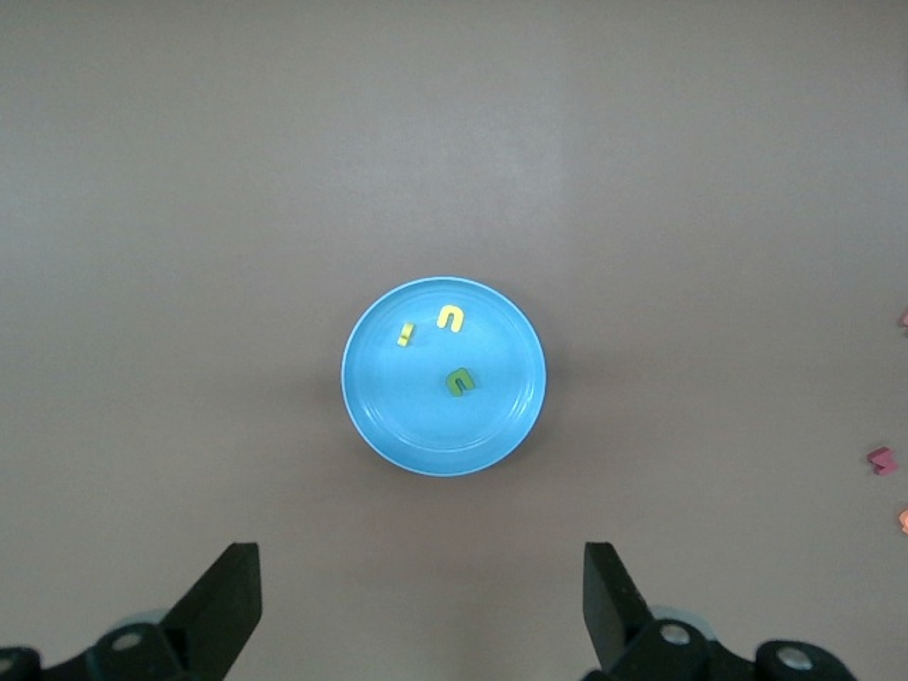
The distance from the fingertips to the blue plate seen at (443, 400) is 39.0cm.
